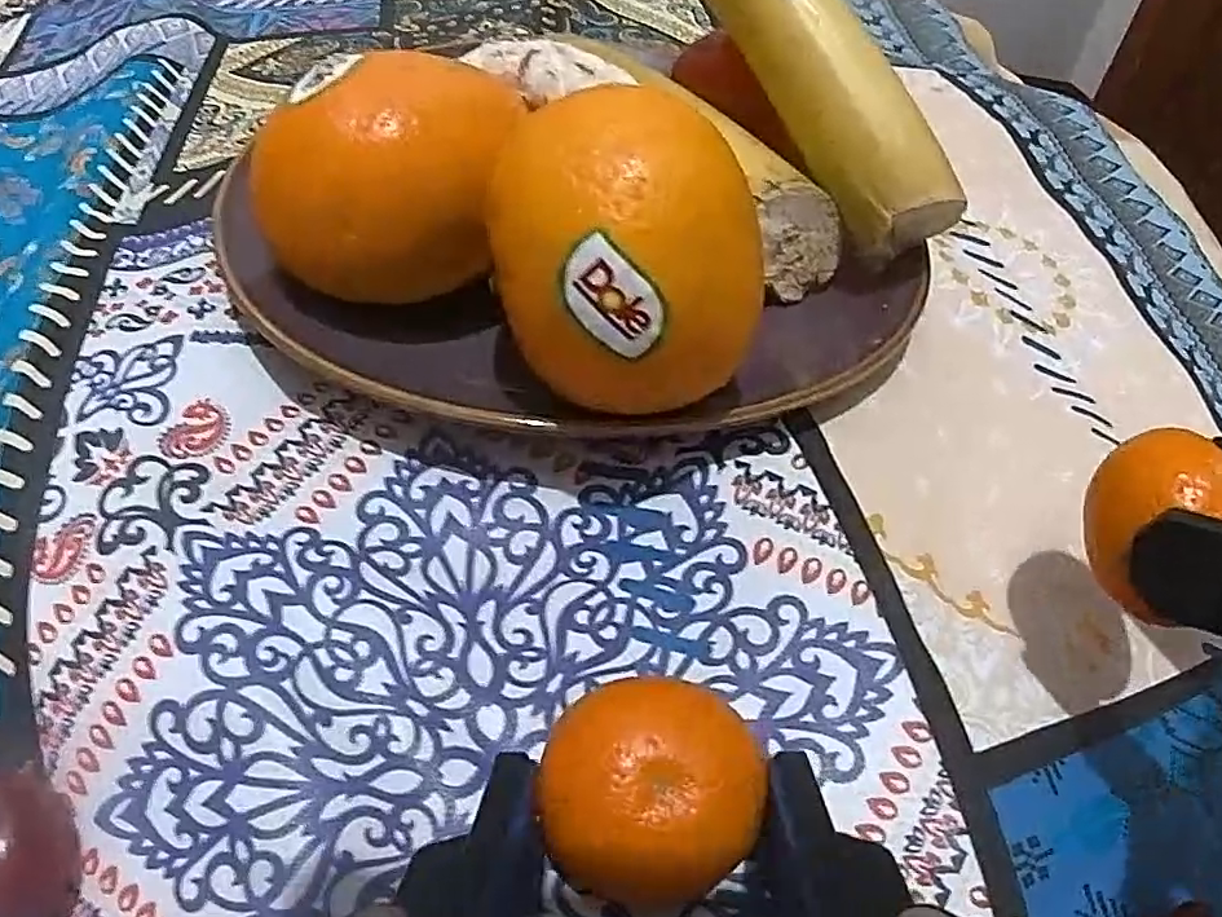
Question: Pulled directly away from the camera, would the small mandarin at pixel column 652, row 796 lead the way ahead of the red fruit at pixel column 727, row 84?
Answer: no

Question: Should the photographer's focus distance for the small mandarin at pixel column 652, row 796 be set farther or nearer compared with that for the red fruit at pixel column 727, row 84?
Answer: nearer

